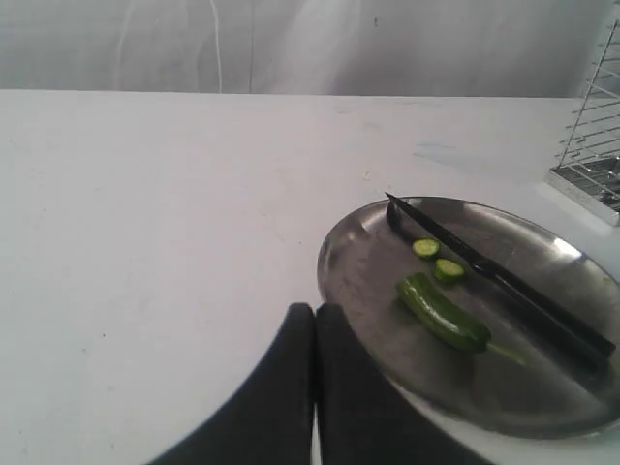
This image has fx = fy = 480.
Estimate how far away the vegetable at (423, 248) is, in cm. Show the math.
Real size ≈ 2.2 cm
Endpoints: (413, 248), (439, 248)
Size in the image = 439 - 413 = 26 px
Depth = focal length * real size / size in the image = 480 * 2.2 / 26 = 40.6 cm
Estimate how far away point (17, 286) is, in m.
0.344
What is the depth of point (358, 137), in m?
0.644
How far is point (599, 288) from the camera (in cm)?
39.2
